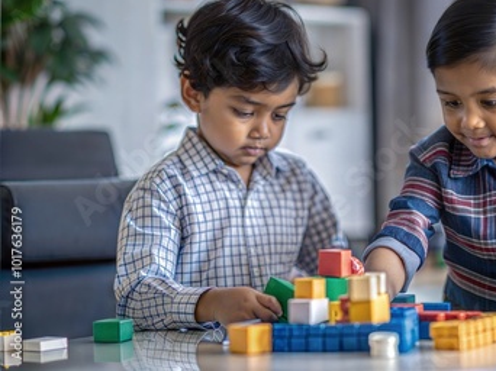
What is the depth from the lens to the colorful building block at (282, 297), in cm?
138.6
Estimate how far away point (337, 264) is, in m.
1.367
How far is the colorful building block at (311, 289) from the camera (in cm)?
130.1
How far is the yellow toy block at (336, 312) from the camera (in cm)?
129.5
